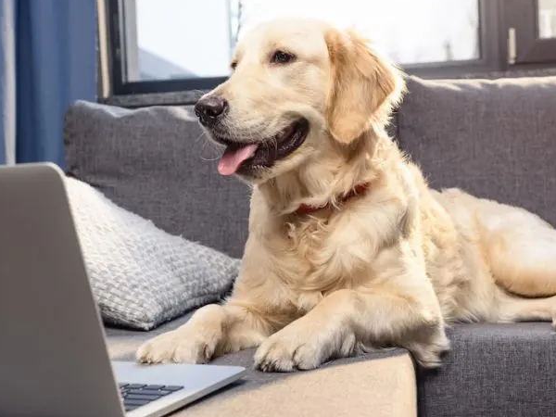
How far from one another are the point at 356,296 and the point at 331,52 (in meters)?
0.54

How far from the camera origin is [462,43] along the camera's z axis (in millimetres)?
3211

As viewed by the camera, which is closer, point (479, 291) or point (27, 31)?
point (479, 291)

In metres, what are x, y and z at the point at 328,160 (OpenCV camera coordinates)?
(0.10, -0.10, 1.68)

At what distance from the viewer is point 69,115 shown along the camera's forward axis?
8.08ft

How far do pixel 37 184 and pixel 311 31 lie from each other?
3.49 feet

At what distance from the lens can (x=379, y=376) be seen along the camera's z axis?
1.21m

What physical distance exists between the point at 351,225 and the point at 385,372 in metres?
0.42

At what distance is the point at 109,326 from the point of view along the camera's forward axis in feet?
5.84

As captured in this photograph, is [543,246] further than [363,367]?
Yes

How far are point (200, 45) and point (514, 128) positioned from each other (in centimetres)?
174

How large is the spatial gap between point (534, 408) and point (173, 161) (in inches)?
47.1

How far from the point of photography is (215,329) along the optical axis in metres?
1.46

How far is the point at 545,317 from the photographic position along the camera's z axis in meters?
1.86

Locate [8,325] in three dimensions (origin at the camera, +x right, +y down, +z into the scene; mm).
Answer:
(-280, 122, 852)

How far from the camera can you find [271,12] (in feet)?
11.4

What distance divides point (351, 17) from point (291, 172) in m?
1.87

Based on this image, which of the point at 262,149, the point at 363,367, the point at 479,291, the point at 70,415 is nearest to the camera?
the point at 70,415

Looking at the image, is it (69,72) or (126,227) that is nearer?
(126,227)

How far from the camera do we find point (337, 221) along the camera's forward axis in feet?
5.34

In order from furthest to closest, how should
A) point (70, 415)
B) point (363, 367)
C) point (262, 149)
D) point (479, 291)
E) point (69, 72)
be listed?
1. point (69, 72)
2. point (479, 291)
3. point (262, 149)
4. point (363, 367)
5. point (70, 415)

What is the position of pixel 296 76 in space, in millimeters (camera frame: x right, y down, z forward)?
(36, -266, 1686)

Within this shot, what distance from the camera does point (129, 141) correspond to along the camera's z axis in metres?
2.35
